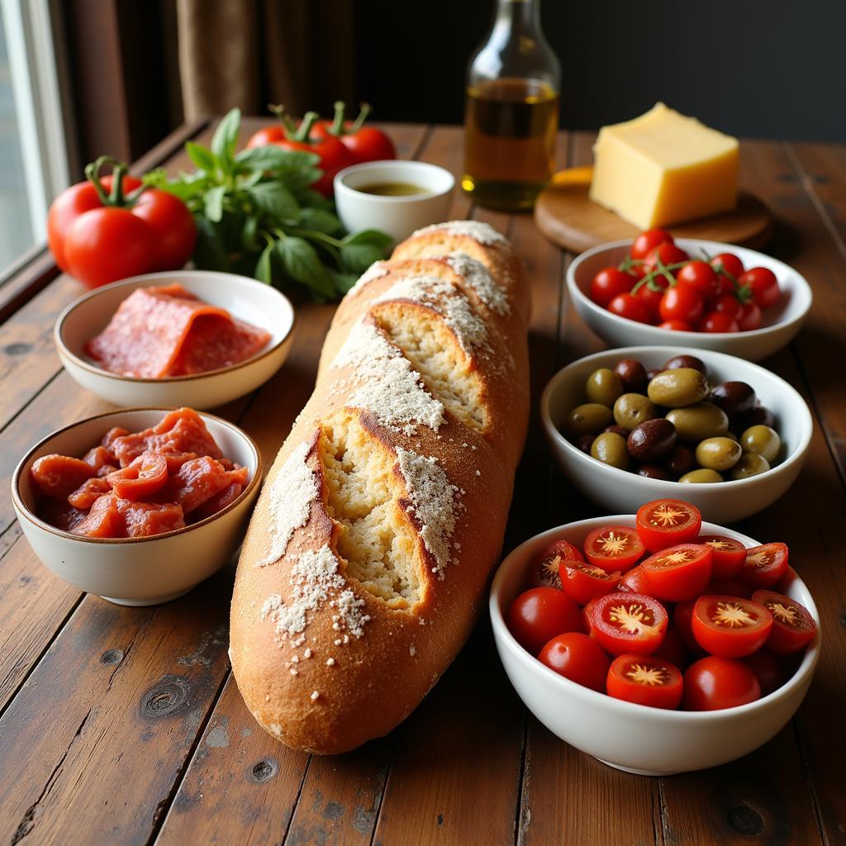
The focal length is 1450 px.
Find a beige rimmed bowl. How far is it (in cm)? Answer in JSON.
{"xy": [144, 554], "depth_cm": 73.1}
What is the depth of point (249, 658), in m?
0.687
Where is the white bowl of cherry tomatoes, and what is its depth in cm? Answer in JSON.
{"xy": [657, 637], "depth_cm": 66.9}
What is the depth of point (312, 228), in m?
1.130
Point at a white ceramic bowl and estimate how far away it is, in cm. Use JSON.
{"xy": [631, 720], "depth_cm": 64.5}
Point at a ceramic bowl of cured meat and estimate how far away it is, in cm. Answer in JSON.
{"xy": [144, 524], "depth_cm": 73.7}
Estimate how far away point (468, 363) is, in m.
0.830
